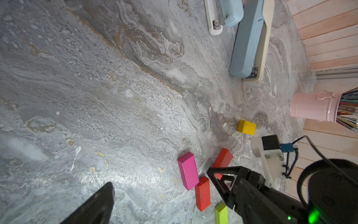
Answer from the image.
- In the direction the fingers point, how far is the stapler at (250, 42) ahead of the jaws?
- 20.2 cm
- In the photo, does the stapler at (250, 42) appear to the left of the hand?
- nope
